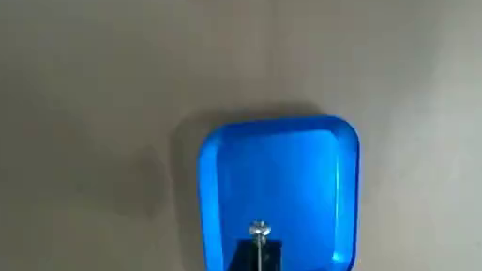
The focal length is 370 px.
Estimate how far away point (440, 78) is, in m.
0.22
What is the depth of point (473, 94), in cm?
23.4
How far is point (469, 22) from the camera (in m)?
0.22
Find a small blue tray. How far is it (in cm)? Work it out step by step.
Position in the image: (285, 173)
Opposite edges: (200, 203), (356, 203)
Span in the image = 356 - 200 = 156 px
Real span ≈ 9.0 cm
Distance = focal length · real span / span in the image = 370 · 9.0 / 156 = 21.3 cm
